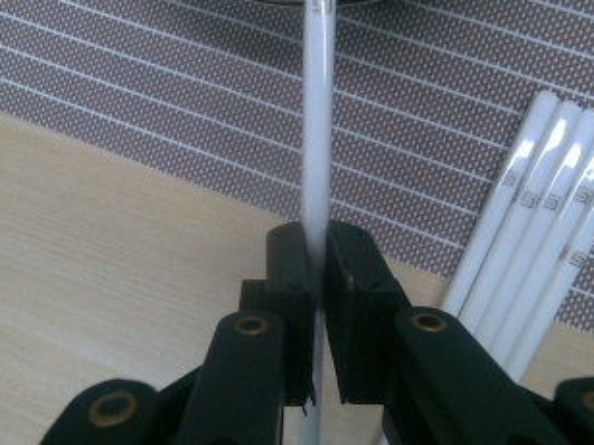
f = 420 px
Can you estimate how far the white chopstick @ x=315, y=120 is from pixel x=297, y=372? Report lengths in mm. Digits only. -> 51
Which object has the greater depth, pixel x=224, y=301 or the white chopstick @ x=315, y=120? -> pixel x=224, y=301
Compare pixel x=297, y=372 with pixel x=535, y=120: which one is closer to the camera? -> pixel x=297, y=372
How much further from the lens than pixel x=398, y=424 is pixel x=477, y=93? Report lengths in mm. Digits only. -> 83
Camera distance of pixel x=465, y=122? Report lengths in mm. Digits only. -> 154
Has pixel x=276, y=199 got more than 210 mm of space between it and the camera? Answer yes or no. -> No.
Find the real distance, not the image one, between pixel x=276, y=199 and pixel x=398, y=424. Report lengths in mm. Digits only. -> 102
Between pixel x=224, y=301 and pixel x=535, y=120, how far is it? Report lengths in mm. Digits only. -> 128
